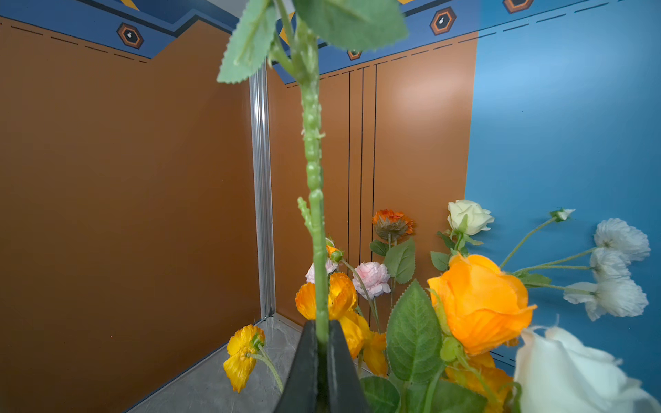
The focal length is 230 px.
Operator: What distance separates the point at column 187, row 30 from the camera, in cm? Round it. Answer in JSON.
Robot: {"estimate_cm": 61}
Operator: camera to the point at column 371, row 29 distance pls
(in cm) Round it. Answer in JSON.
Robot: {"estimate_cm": 7}
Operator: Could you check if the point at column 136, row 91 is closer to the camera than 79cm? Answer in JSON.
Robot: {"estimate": true}
